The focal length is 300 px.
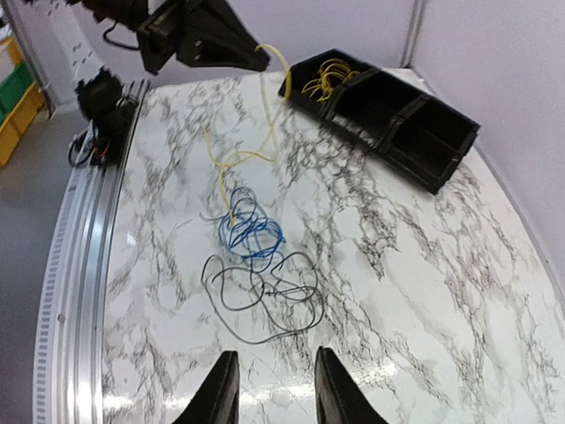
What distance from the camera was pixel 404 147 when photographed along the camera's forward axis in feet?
1.758

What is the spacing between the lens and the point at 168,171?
50.9 centimetres

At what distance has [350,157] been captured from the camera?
20.50 inches

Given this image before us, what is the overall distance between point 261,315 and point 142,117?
0.500 meters

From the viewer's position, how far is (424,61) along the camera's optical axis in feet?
2.297

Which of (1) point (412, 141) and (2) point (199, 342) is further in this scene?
(1) point (412, 141)

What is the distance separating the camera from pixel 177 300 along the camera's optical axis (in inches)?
14.76

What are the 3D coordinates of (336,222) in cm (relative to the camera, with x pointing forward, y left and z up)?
(44.3, -9.1, -1.8)

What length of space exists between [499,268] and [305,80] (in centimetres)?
51.8

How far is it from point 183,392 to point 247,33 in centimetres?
38.3

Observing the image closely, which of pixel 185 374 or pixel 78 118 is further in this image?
pixel 78 118

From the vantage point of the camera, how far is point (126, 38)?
61.5 centimetres

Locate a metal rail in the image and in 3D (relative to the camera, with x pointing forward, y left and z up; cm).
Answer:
(80, 248), at (42.1, 31.4, -6.3)

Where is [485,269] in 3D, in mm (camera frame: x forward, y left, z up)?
(385, -322, -92)

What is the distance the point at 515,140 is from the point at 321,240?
0.435 meters

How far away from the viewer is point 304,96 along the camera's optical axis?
1.829 feet

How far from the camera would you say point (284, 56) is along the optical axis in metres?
0.728

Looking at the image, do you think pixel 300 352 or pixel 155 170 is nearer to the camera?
pixel 300 352
